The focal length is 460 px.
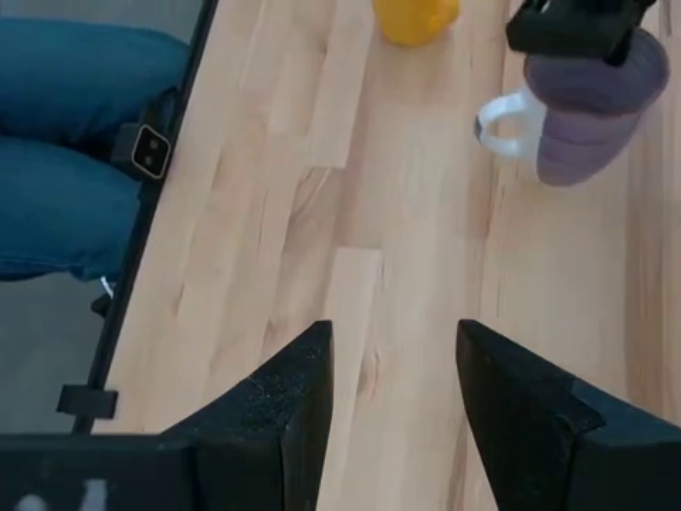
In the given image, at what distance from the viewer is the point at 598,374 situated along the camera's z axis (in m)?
0.348

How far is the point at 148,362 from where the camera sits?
1.436 ft

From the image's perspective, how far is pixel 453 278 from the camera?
15.56 inches

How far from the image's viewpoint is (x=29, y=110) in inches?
28.27

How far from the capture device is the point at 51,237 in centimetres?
62.3

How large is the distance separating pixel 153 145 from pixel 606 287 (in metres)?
0.442

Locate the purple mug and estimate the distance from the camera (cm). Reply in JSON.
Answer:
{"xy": [588, 115], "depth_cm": 28.0}

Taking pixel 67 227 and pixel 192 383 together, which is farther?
pixel 67 227

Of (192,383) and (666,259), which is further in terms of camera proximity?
(192,383)

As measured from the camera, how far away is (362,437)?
37.5 cm

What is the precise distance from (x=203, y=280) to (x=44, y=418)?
4.005 ft

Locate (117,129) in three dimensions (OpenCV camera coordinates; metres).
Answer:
(-0.359, -0.202, 0.746)

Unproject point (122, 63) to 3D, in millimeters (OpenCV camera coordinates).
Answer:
(-337, -298, 718)

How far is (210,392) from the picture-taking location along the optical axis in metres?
0.416

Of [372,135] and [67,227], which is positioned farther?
[67,227]

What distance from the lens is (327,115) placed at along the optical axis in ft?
1.550

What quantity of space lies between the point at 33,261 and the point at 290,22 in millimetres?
473

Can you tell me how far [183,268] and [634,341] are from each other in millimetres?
404

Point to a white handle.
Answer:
(502, 127)
